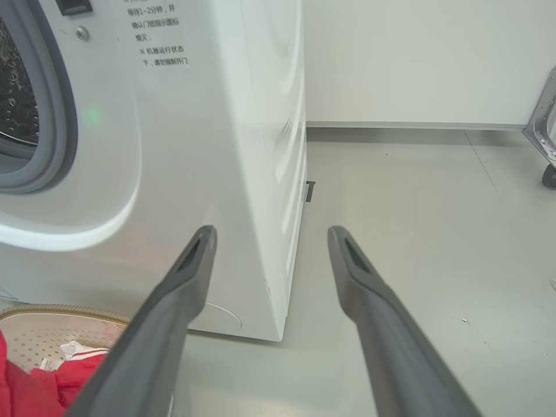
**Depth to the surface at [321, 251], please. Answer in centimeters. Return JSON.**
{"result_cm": 62.1}

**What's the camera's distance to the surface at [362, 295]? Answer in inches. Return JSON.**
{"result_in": 3.3}

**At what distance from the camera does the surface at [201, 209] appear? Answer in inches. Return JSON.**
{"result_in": 10.3}

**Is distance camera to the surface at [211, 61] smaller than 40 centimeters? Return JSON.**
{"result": true}

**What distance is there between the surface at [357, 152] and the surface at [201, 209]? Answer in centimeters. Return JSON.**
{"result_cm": 75.1}

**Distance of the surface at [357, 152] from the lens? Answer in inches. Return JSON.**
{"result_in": 36.2}

